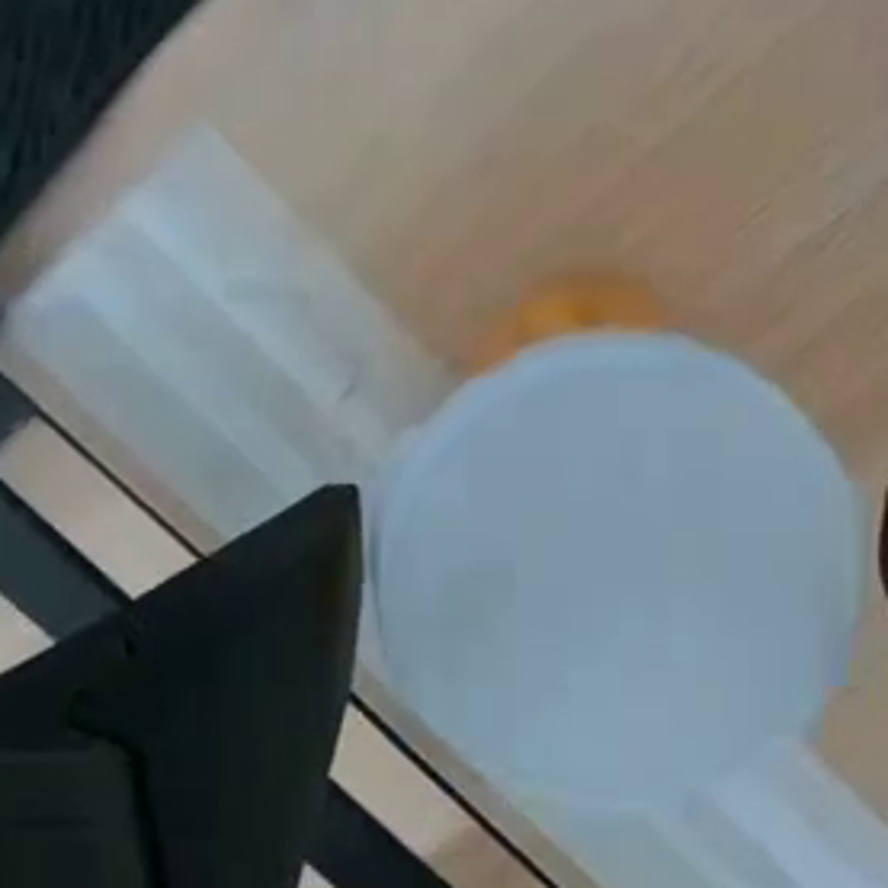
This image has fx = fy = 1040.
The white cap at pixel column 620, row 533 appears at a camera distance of 8.4 centimetres.
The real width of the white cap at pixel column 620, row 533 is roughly 4.1 centimetres.
